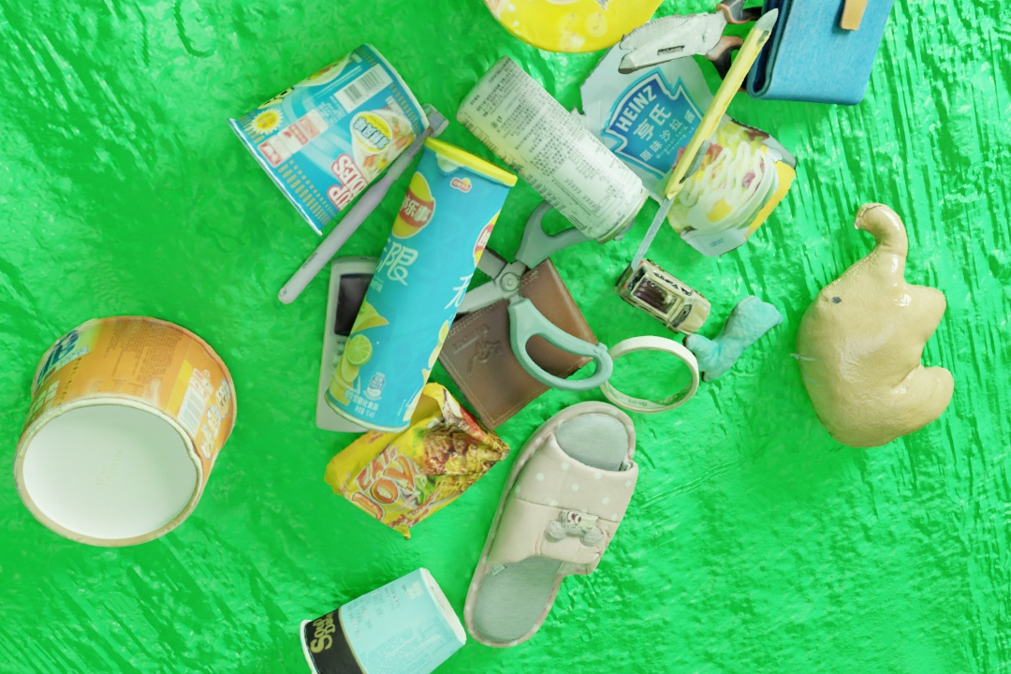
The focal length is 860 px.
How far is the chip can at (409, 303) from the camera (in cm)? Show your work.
Edges: (474, 154), (355, 422)
Physical span parallel to the image plane ≈ 21.6 cm
Span in the image = √((474 − 355)² + (422 − 154)²) = 293 px
Depth = focal length × physical span ÷ span in the image = 860 × 21.6 ÷ 293 = 63.4 cm
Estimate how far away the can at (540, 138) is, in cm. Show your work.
Edges: (474, 85), (630, 227)
Physical span parallel to the image plane ≈ 15.4 cm
Span in the image = √((630 − 474)² + (227 − 85)²) = 211 px
Depth = focal length × physical span ÷ span in the image = 860 × 15.4 ÷ 211 = 62.8 cm
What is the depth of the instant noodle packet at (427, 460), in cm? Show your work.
Edges: (357, 507), (471, 413)
Physical span parallel to the image plane ≈ 12.5 cm
Span in the image = √((471 − 357)² + (507 − 413)²) = 148 px
Depth = focal length × physical span ÷ span in the image = 860 × 12.5 ÷ 148 = 72.6 cm
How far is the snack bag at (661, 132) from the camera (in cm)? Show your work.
Edges: (607, 51), (762, 224)
Physical span parallel to the image plane ≈ 18.3 cm
Span in the image = √((762 − 607)² + (224 − 51)²) = 232 px
Depth = focal length × physical span ÷ span in the image = 860 × 18.3 ÷ 232 = 67.8 cm
